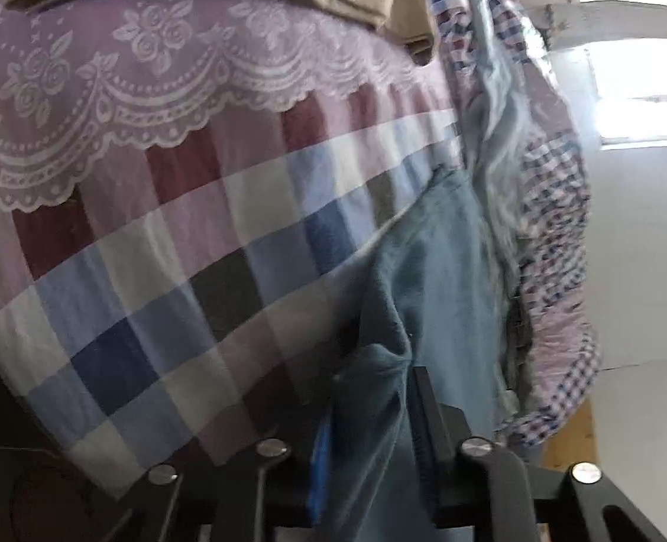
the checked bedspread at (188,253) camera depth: 11 cm
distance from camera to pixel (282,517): 7 cm
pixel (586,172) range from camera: 92 cm
